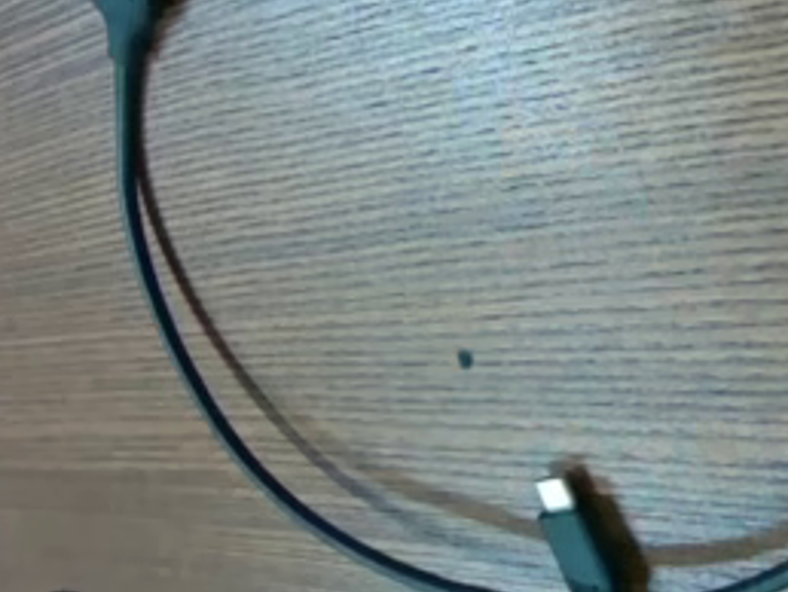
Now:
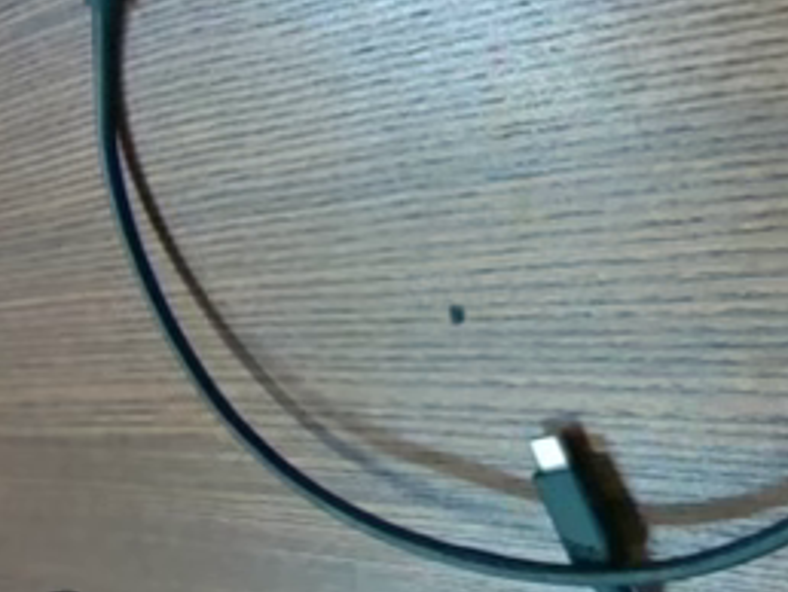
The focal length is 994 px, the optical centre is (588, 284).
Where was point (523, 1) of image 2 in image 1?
[530, 60]
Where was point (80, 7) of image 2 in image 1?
[104, 59]
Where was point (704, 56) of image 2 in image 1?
[704, 115]
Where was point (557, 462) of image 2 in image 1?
[562, 503]
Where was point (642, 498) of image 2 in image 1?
[645, 540]
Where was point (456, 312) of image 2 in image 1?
[465, 357]
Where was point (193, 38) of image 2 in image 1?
[212, 90]
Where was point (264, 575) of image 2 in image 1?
out of view
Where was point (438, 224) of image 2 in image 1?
[447, 271]
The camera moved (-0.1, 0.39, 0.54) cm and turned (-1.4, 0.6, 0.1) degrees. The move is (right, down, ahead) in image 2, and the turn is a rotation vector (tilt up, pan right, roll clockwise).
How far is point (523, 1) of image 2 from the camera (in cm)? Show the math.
Same point in image 1: (530, 60)
Lens distortion: small
Corrected for the turn = (530, 60) rotated by (1.4, -0.6, -0.1) degrees = (519, 34)
Shift in y = 34 - 1 = 33 px
Pixels from centre = 34 - 284 = -250 px
Depth = (focal length × move down - pixels from centre × move ahead) / shift = (994 × 0.39 - (-250) × 0.54) / 33 = (387.66 - (-135)) / 33 = 522.66 / 33 = 15.8 cm
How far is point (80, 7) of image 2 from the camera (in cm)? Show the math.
Same point in image 1: (104, 59)
Lens distortion: small
Corrected for the turn = (104, 59) rotated by (1.4, -0.6, -0.1) degrees = (88, 33)
Shift in y = 33 - 7 = 26 px
Pixels from centre = 33 - 284 = -251 px
Depth = (focal length × move down - pixels from centre × move ahead) / shift = (994 × 0.39 - (-251) × 0.54) / 26 = (387.66 - (-135.54)) / 26 = 523.2 / 26 = 20.1 cm
